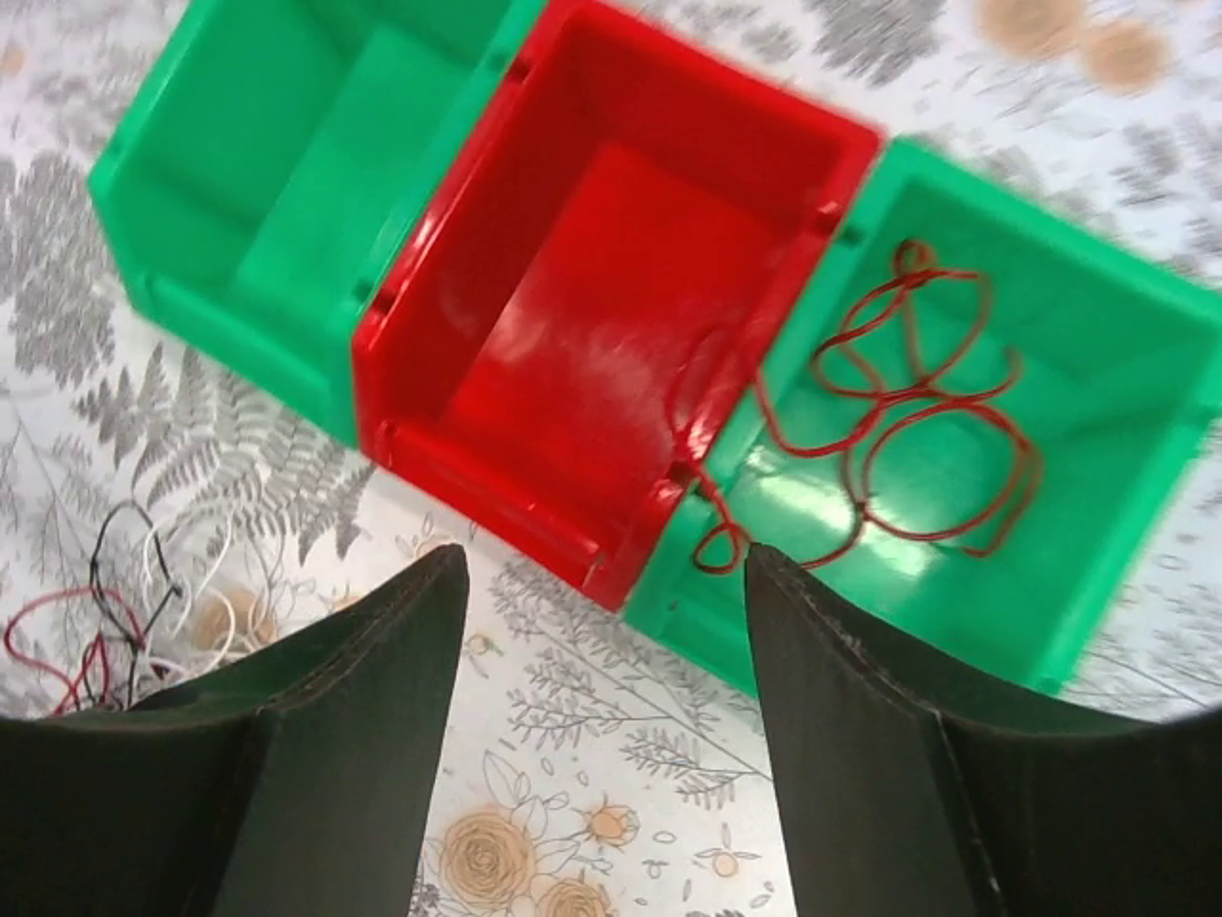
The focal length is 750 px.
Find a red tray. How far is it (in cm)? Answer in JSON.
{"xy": [638, 199], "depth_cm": 31.6}
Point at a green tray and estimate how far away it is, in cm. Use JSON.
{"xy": [270, 170], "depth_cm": 32.7}
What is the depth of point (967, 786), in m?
0.06
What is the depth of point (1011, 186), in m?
0.30
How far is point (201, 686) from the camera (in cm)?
7.9
